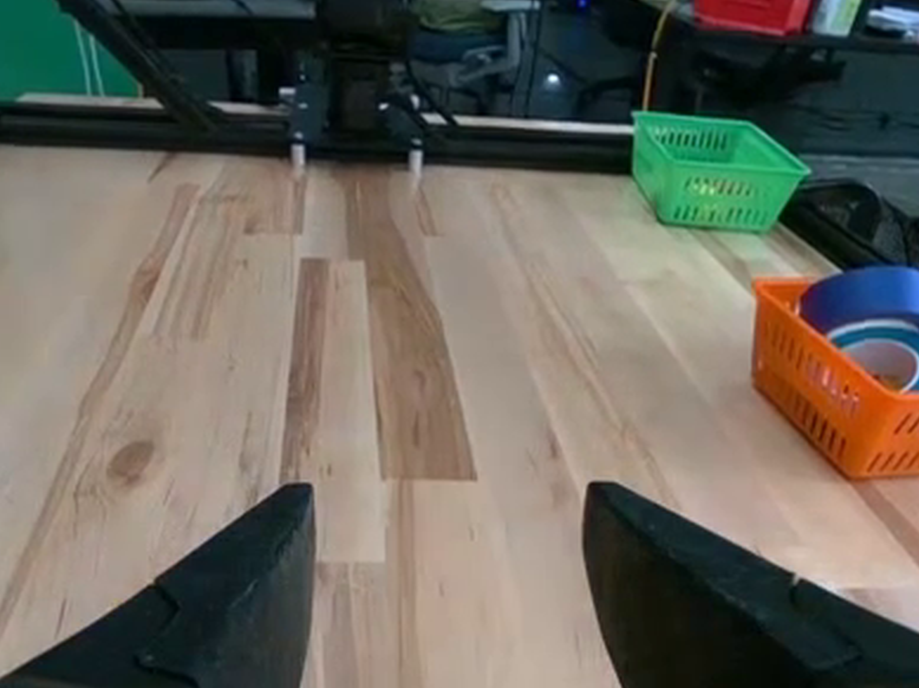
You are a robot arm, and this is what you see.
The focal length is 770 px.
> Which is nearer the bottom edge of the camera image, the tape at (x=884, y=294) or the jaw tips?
The jaw tips are nearer the bottom of the camera image than the tape at (x=884, y=294).
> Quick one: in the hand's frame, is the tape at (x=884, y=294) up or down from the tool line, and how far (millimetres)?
The up/down offset of the tape at (x=884, y=294) from the tool axis, in the end effector's frame, is 34 mm down.
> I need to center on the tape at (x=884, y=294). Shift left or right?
Going by the photo, right.
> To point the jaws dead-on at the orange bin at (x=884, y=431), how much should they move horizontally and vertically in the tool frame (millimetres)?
Go 208 mm to the right and 83 mm down.
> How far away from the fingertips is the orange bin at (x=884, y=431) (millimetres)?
The gap is 307 mm.
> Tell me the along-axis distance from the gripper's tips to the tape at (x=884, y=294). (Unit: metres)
That'd be 0.261 m.
